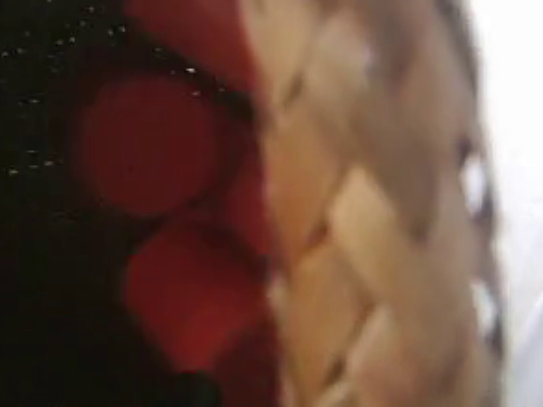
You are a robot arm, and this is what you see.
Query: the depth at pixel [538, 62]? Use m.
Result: 0.435 m
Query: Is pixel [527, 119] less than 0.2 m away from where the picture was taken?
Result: No
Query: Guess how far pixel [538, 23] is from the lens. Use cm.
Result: 44.5 cm
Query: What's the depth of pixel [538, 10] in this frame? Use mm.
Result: 448 mm
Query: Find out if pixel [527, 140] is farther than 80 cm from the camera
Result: No
